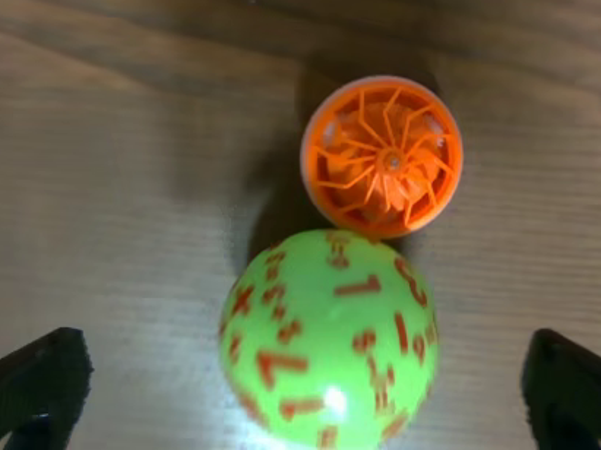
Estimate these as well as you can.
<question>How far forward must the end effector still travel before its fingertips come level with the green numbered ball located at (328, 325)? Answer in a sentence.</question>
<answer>The approach depth from the fingertips to the green numbered ball located at (328, 325) is about 0.8 inches.</answer>
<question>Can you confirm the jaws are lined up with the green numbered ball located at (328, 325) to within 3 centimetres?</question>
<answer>Yes</answer>
